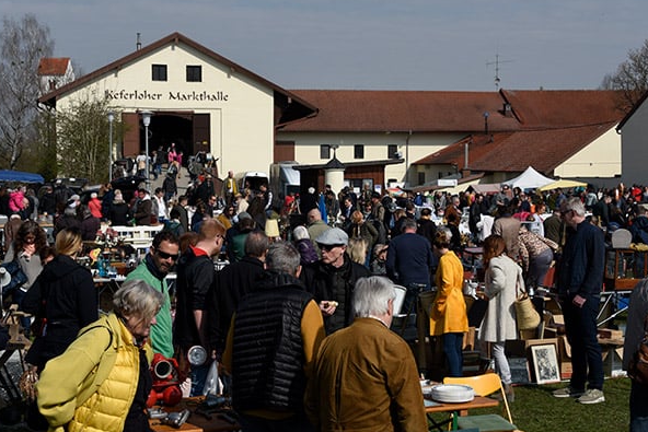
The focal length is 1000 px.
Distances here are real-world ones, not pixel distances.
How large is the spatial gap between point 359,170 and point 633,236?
33979 mm

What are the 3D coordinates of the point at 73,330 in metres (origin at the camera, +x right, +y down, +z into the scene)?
(-1.67, 0.77, 6.66)

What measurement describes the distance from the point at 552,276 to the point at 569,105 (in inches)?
2310

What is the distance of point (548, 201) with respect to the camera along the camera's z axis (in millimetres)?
31983

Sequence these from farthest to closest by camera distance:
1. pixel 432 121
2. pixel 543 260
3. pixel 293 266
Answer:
pixel 432 121
pixel 543 260
pixel 293 266

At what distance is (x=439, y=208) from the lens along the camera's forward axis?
31071 mm

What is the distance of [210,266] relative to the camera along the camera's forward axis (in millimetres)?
7523

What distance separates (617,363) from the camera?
10488mm

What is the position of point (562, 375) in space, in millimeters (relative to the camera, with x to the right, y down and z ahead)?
(2465, 1654, 10261)

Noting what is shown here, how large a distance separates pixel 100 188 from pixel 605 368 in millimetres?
17862

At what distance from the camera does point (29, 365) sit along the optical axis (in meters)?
7.10

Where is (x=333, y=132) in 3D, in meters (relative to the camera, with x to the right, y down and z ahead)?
(0.60, -5.35, 64.05)

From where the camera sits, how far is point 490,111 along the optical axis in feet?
218

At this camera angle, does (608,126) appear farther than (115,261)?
Yes

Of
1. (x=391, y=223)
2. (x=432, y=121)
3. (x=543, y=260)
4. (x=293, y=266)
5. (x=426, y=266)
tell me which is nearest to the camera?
(x=293, y=266)

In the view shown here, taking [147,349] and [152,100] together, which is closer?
[147,349]

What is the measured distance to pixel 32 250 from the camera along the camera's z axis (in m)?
10.3

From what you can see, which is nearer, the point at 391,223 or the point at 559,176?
the point at 391,223

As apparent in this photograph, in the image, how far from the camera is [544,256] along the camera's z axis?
1354cm

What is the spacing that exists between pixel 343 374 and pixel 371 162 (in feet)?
141

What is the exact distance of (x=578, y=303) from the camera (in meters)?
8.90

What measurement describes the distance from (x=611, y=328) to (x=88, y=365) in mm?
9011

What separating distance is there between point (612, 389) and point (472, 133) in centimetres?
5578
